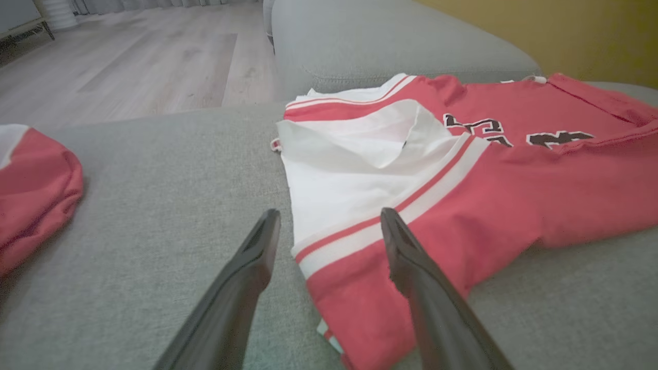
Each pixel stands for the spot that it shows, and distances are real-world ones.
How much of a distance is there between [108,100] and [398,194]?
146.2 centimetres

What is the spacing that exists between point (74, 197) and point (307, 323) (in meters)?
0.180

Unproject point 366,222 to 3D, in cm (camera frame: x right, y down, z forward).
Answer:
(2.0, 2.0, 13.5)

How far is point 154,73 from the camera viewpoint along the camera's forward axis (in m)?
1.338

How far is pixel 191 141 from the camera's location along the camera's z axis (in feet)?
0.743

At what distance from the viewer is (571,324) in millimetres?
111

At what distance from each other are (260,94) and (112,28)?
200.8 centimetres

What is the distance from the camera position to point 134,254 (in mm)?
138

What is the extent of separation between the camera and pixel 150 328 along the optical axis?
0.110m

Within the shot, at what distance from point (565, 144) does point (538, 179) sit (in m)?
0.079

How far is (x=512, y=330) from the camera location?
0.110m

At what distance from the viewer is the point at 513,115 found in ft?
0.837

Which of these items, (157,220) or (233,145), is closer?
(157,220)

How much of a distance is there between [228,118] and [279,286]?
204 millimetres

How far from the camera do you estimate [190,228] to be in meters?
0.151

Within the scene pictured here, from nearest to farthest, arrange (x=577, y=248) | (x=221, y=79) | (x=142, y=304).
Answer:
(x=142, y=304) → (x=577, y=248) → (x=221, y=79)

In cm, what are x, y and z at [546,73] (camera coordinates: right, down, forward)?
(50.9, -26.3, 57.8)

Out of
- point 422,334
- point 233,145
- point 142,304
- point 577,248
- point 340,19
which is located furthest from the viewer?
point 340,19

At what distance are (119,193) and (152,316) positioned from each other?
0.344 ft

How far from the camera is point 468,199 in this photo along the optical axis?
13.9 centimetres

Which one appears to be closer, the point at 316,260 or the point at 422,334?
the point at 422,334

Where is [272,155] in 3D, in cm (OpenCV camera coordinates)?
(-4.5, -2.4, 20.5)

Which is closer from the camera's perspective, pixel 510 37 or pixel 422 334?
pixel 422 334
